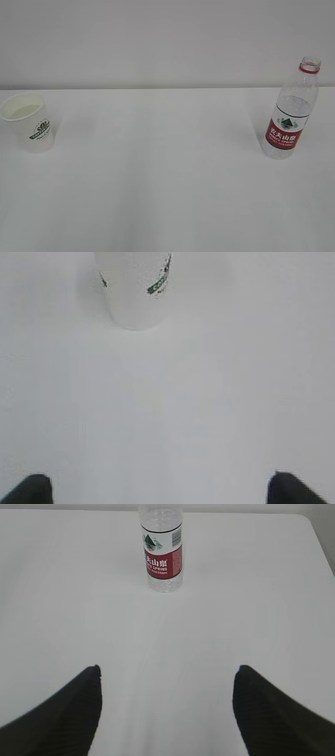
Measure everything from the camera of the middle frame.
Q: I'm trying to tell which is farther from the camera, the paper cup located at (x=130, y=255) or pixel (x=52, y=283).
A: pixel (x=52, y=283)
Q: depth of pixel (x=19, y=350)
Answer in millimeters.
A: 460
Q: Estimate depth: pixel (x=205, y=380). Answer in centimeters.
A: 43.7
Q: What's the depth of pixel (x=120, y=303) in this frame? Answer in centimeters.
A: 44.8
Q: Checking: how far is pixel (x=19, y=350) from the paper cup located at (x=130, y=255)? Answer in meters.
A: 0.152
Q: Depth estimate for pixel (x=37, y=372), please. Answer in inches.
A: 17.4
